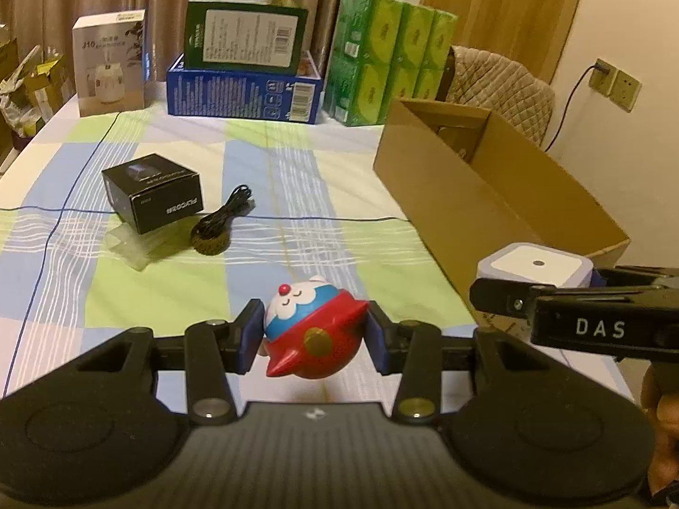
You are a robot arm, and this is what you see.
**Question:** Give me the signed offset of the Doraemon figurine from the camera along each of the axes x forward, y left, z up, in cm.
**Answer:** (13.1, 0.1, -3.7)

